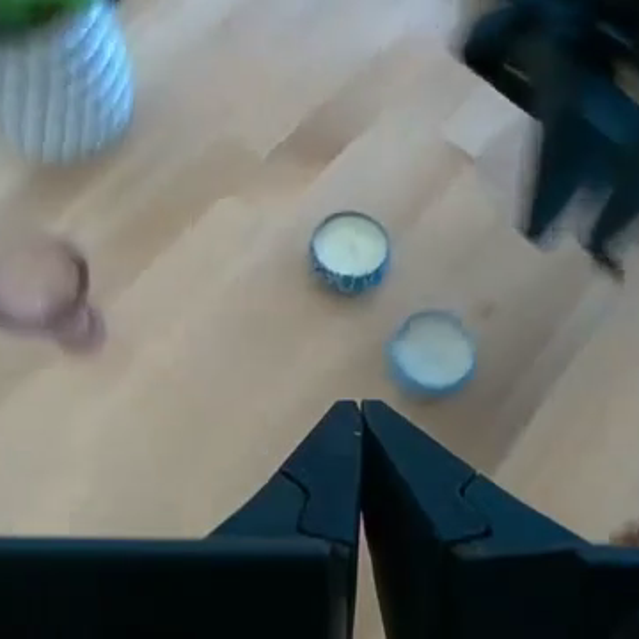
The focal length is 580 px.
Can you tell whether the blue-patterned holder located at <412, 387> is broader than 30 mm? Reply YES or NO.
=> YES.
